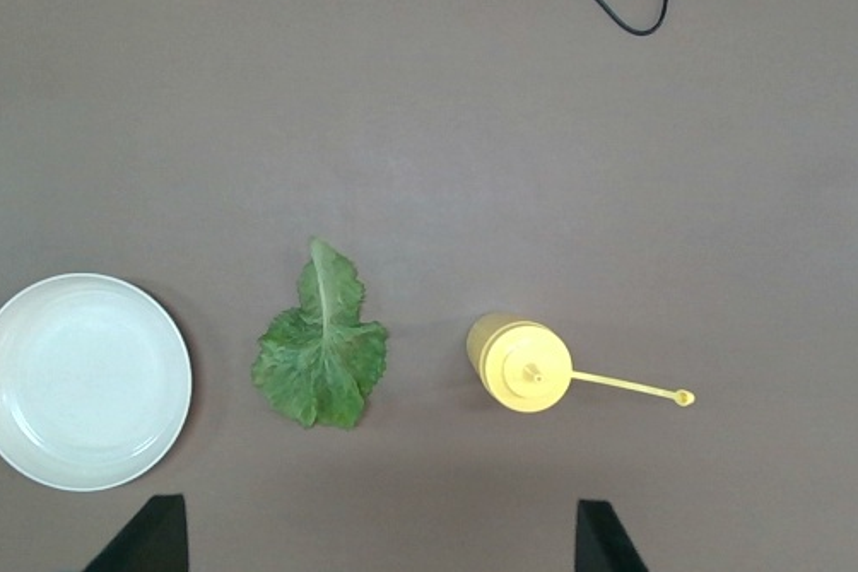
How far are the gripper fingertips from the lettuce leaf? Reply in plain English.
Measured at the fingertips, my distance to the lettuce leaf is 44.9 cm.
